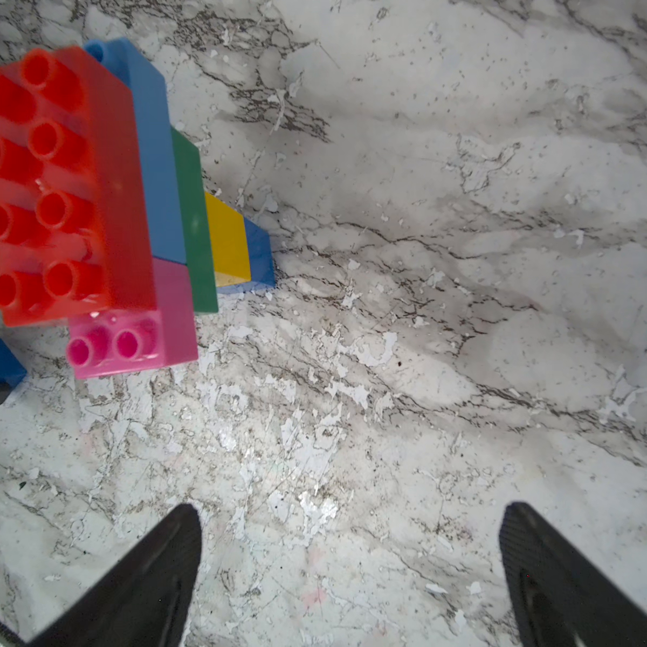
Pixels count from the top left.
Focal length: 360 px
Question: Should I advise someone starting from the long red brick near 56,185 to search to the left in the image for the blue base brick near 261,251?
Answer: No

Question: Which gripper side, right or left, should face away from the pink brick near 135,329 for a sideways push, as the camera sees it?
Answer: Right

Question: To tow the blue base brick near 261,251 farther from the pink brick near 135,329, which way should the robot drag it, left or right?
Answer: Right

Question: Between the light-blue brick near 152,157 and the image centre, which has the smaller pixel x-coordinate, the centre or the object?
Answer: The object

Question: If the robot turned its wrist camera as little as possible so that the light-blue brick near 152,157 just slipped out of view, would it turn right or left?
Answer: Right

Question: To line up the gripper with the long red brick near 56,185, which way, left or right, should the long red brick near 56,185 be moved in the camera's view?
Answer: Right

